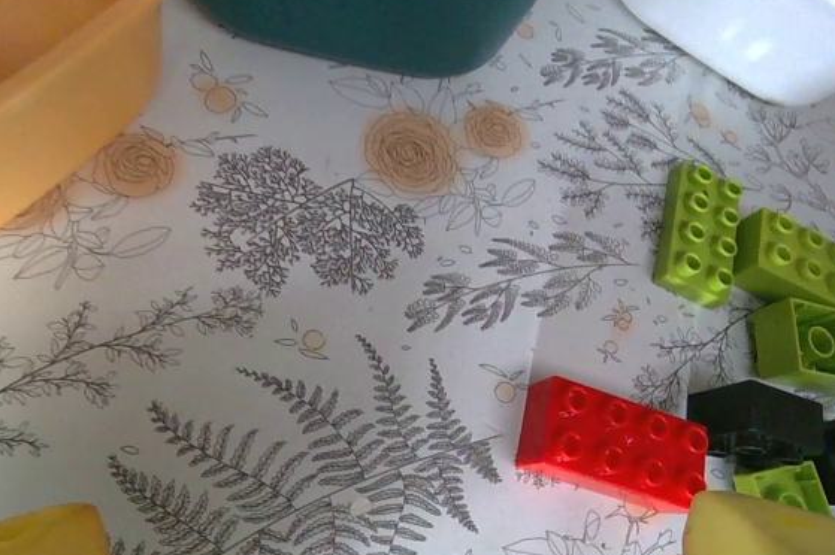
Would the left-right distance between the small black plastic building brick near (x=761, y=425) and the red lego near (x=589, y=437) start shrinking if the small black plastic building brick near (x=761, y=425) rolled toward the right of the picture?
No.
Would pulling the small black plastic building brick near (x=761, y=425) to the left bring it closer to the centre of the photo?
Yes.
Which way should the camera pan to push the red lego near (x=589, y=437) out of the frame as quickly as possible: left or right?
Left.
